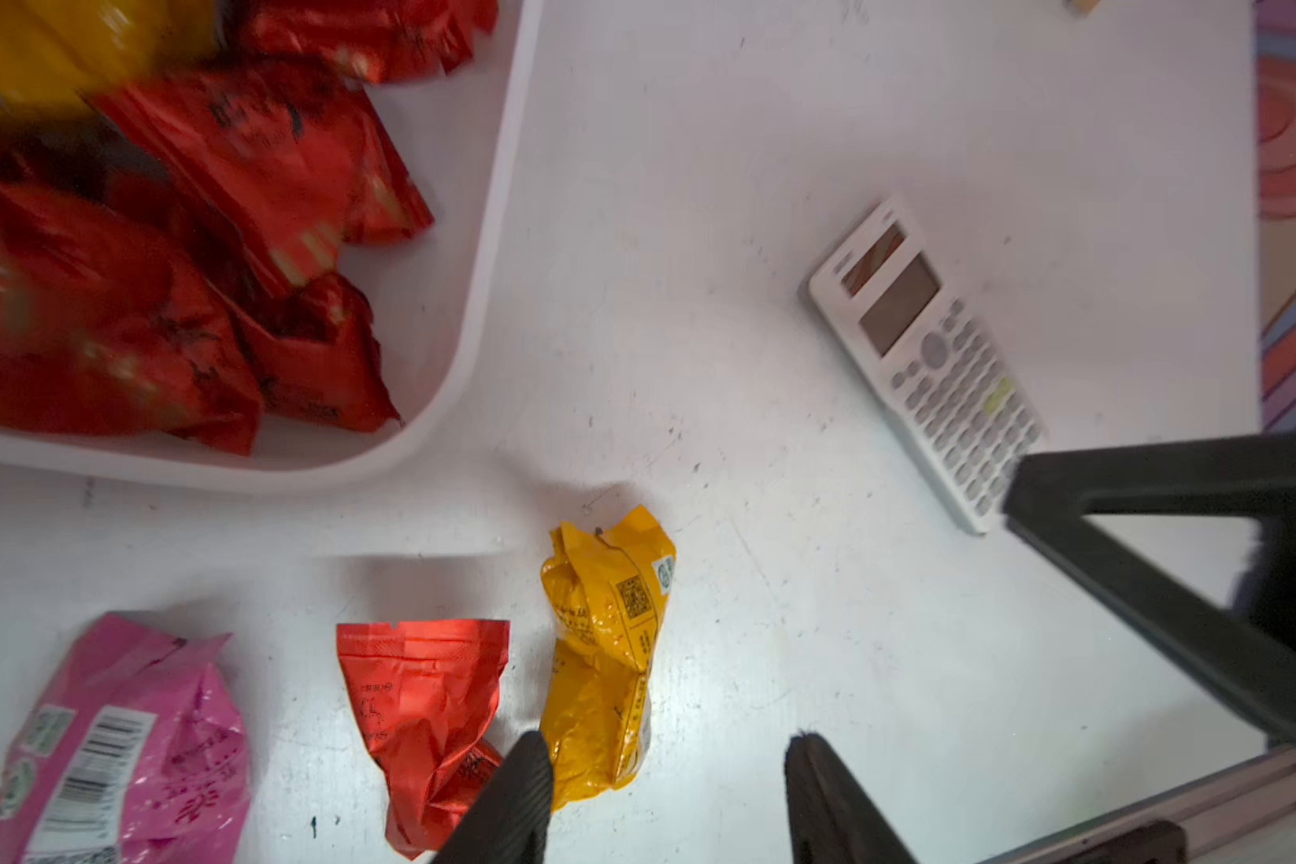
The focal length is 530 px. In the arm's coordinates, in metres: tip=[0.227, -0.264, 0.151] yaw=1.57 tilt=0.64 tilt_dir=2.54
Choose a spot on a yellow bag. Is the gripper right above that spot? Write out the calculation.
Yellow bag: pixel (609, 576)
Going straight down, the gripper lands at: (537, 608)
Error right in the image ≈ 0.017 m
Error up in the image ≈ 0.019 m
Image right, in the arm's axes = (cos(yaw), sin(yaw)) = (cos(1.57), sin(1.57)) = (0.001, 1.000)
Image up, in the arm's axes = (-sin(yaw), cos(yaw)) = (-1.000, 0.001)
Move = error right · image right + error up · image up = 0.017 · (0.001, 1.000) + 0.019 · (-1.000, 0.001) = (-0.019, 0.017) m
Goal = tip + move = (0.227, -0.264) + (-0.019, 0.017) = (0.208, -0.247) m
Distance to move = √((-0.019)² + 0.017²) = 0.025 m
Lined up (within 0.02 m)? 0.025 ≥ 0.02, so no
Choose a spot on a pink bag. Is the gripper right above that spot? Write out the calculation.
Pink bag: pixel (116, 815)
Going straight down, the gripper lands at: (537, 608)
Error right in the image ≈ -0.118 m
Error up in the image ≈ -0.035 m
Image right, in the arm's axes = (cos(yaw), sin(yaw)) = (cos(1.57), sin(1.57)) = (0.001, 1.000)
Image up, in the arm's axes = (-sin(yaw), cos(yaw)) = (-1.000, 0.001)
Move = error right · image right + error up · image up = -0.118 · (0.001, 1.000) + (-0.035) · (-1.000, 0.001) = (0.035, -0.118) m
Goal = tip + move = (0.227, -0.264) + (0.035, -0.118) = (0.262, -0.382) m
Distance to move = √(0.035² + (-0.118)²) = 0.123 m
Lined up (within 0.02 m)? 0.123 ≥ 0.02, so no
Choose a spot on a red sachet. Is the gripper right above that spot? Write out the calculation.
Red sachet: pixel (273, 149)
Going straight down, the gripper lands at: (537, 608)
Error right in the image ≈ -0.085 m
Error up in the image ≈ 0.140 m
Image right, in the arm's axes = (cos(yaw), sin(yaw)) = (cos(1.57), sin(1.57)) = (0.001, 1.000)
Image up, in the arm's axes = (-sin(yaw), cos(yaw)) = (-1.000, 0.001)
Move = error right · image right + error up · image up = -0.085 · (0.001, 1.000) + 0.140 · (-1.000, 0.001) = (-0.140, -0.085) m
Goal = tip + move = (0.227, -0.264) + (-0.140, -0.085) = (0.087, -0.349) m
Distance to move = √((-0.140)² + (-0.085)²) = 0.164 m
Lined up (within 0.02 m)? 0.164 ≥ 0.02, so no
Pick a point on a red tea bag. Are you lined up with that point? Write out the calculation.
Red tea bag: pixel (389, 41)
Going straight down, the gripper lands at: (537, 608)
Error right in the image ≈ -0.056 m
Error up in the image ≈ 0.185 m
Image right, in the arm's axes = (cos(yaw), sin(yaw)) = (cos(1.57), sin(1.57)) = (0.001, 1.000)
Image up, in the arm's axes = (-sin(yaw), cos(yaw)) = (-1.000, 0.001)
Move = error right · image right + error up · image up = -0.056 · (0.001, 1.000) + 0.185 · (-1.000, 0.001) = (-0.185, -0.056) m
Goal = tip + move = (0.227, -0.264) + (-0.185, -0.056) = (0.042, -0.320) m
Distance to move = √((-0.185)² + (-0.056)²) = 0.193 m
Lined up (within 0.02 m)? 0.193 ≥ 0.02, so no
